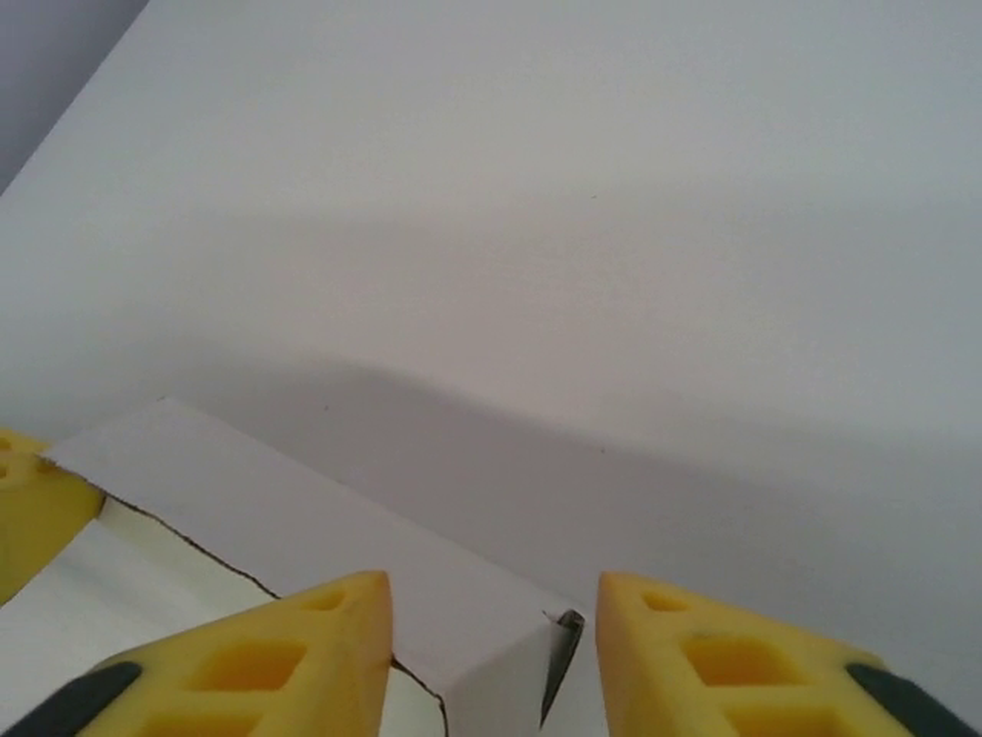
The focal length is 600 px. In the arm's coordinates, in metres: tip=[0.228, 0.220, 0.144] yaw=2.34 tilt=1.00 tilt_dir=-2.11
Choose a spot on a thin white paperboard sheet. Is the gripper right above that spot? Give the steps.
Thin white paperboard sheet: at (181, 482)
Spot straight below the gripper: (648, 645)
Gap right in the image: about -0.106 m
Gap up in the image: about 0.039 m
Image right, in the arm's axes = (cos(yaw), sin(yaw)) = (cos(2.34), sin(2.34)) = (-0.696, 0.718)
Image up, in the arm's axes = (-sin(yaw), cos(yaw)) = (-0.718, -0.696)
Move = gap right * image right + gap up * image up = -0.106 * (-0.696, 0.718) + 0.039 * (-0.718, -0.696) = (0.046, -0.103) m
Target = tip + move = (0.228, 0.220) + (0.046, -0.103) = (0.274, 0.117) m
Length of the move = sqrt(0.046^2 + (-0.103)^2) = 0.113 m
Lined up (within 0.02 m)? 0.113 >= 0.02, so no
